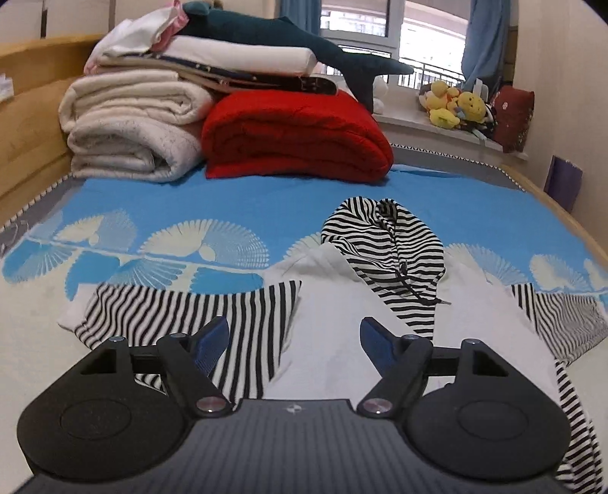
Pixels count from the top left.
Prompt: Does the camera see point <316, 149> at a greater distance than the bed at <190, 213>? (Y/N)
Response: Y.

Prompt: Does the camera see point <320, 214> at a greater distance than point <464, 350>? (Y/N)
Response: Y.

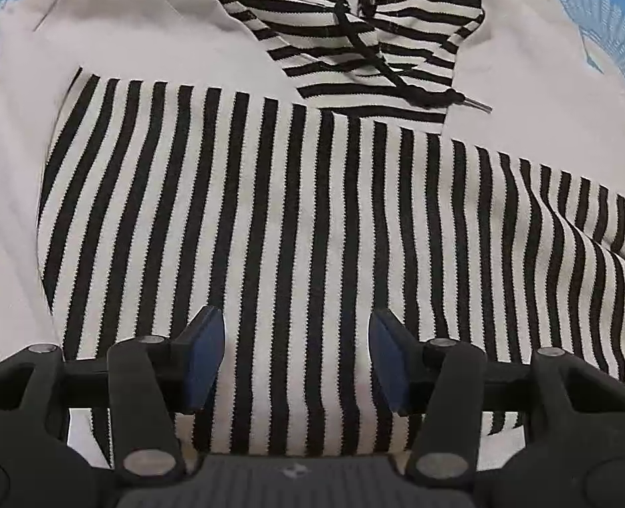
Prompt: Does the camera see point <119, 3> at a greater distance than point <494, 93>? (Y/N)
Response: N.

Prompt: Does the camera see point <535, 281> at a greater distance than the small white hoodie at <533, 72>? (Y/N)
Response: N.

